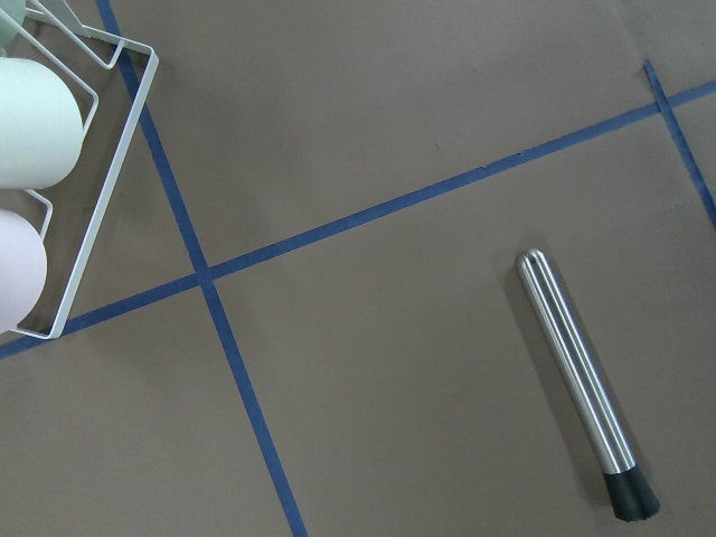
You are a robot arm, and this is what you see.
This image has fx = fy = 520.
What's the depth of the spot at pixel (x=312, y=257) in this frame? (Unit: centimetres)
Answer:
About 40 centimetres.
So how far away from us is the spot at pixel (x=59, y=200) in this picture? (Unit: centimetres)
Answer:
About 39 centimetres.
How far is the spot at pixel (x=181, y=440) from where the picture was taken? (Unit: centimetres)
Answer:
About 38 centimetres.
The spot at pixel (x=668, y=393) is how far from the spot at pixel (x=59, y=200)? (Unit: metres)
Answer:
About 0.49 metres.
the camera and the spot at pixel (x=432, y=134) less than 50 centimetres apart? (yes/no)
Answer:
Yes.
